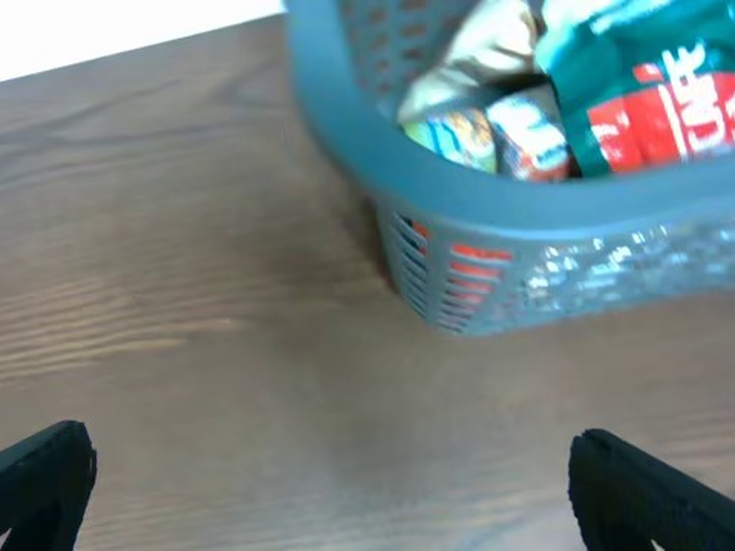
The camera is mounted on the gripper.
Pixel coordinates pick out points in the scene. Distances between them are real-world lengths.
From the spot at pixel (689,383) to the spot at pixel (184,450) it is 38.1 centimetres.
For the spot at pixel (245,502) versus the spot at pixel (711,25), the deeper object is the spot at pixel (245,502).
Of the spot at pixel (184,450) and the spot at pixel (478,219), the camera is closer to the spot at pixel (478,219).
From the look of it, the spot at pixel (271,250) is 43.2 centimetres from the camera.
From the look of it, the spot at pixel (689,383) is 38.1 centimetres from the camera.
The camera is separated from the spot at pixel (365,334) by 40.1 centimetres.
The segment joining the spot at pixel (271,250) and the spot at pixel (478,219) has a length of 32.7 centimetres.
